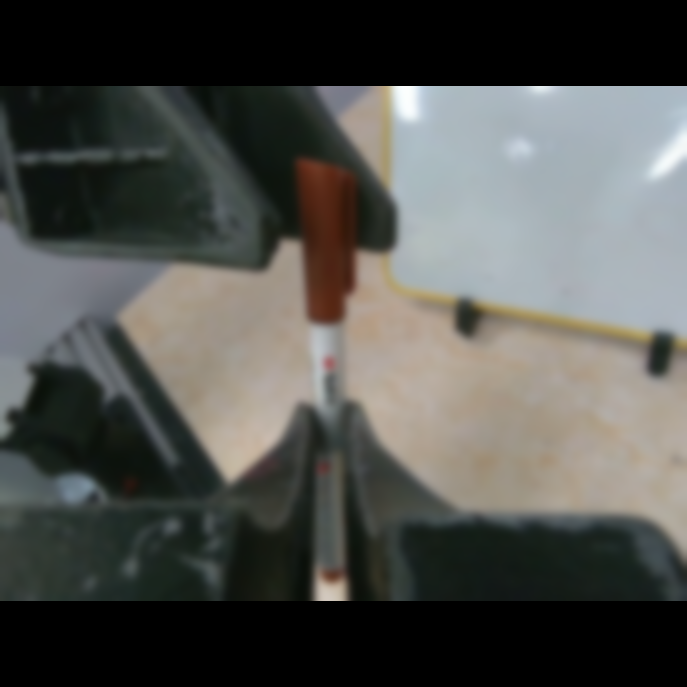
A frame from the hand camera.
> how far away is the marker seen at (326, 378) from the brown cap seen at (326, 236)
1.6 in
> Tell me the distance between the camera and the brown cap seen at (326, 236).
4.6 in
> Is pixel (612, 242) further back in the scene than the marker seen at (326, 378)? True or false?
true
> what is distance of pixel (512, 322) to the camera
17.4 in
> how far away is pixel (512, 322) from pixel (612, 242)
4.5 in
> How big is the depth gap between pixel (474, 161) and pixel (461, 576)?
14.2 in
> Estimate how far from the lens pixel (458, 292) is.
17.2 in
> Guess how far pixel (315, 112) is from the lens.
5.1 in
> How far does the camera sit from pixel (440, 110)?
15.5 in
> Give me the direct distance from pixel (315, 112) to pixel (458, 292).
12.9 in
